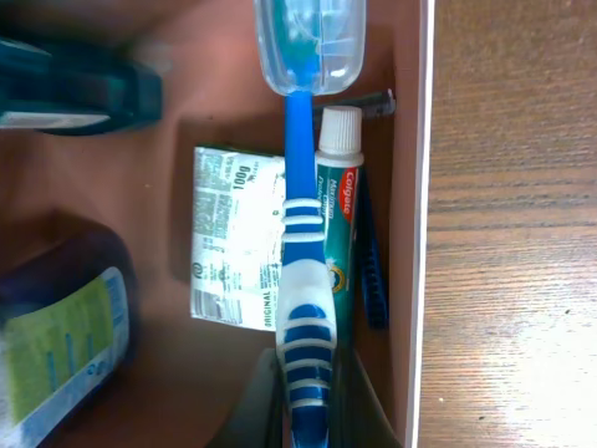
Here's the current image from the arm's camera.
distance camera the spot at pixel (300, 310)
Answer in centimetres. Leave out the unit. 9
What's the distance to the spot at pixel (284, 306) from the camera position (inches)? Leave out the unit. 3
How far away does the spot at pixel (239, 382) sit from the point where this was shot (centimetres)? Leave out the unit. 24
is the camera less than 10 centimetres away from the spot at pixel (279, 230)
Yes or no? no
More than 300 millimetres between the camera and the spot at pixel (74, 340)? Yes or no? no
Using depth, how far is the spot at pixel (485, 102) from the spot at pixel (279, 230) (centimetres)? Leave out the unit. 11
